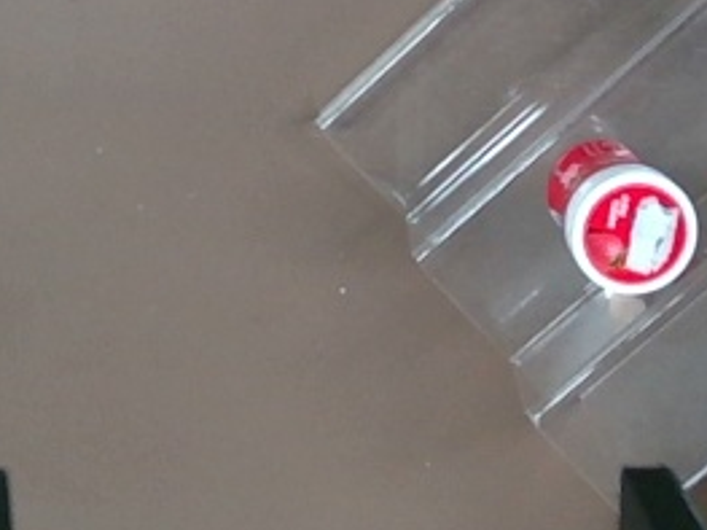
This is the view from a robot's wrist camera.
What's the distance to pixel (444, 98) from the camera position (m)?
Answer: 0.588 m
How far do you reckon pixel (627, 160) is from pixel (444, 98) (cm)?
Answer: 17.6 cm
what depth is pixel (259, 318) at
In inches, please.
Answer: 25.0 in
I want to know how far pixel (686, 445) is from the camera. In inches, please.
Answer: 21.6 in
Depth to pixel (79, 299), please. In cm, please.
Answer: 63.9 cm
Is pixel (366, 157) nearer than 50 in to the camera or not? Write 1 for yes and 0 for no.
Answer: 1
